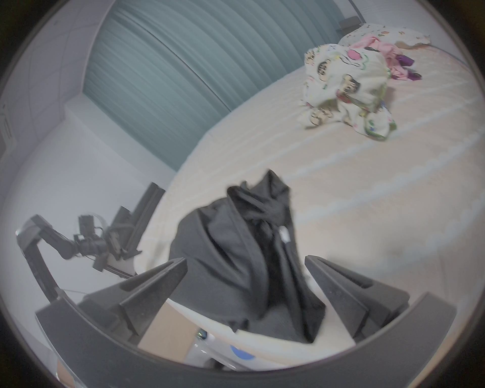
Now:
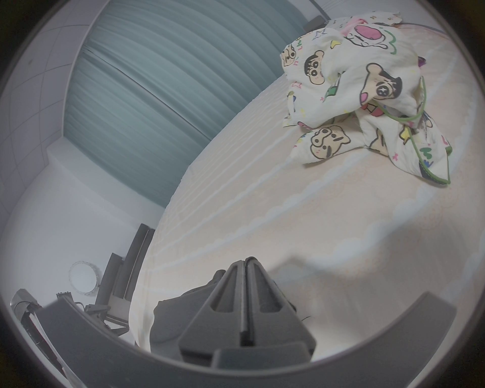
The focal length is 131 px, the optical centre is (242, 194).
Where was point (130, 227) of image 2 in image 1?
[140, 184]
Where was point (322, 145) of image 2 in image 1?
[317, 116]
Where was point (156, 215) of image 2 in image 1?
[167, 176]
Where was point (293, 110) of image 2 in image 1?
[305, 95]
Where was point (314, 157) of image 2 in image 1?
[311, 123]
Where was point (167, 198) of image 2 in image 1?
[180, 161]
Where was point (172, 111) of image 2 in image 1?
[198, 78]
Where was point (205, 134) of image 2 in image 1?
[227, 104]
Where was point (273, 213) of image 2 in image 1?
[282, 151]
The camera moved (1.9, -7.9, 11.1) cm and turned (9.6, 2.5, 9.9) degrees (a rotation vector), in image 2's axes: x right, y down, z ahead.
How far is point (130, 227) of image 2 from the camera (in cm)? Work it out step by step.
Match in image 1: (140, 184)
Lens distortion: too large to triangulate
Depth ≈ 168.0 cm
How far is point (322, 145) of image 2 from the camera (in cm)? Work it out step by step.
Match in image 1: (317, 116)
Lens distortion: too large to triangulate
Depth ≈ 13.0 cm
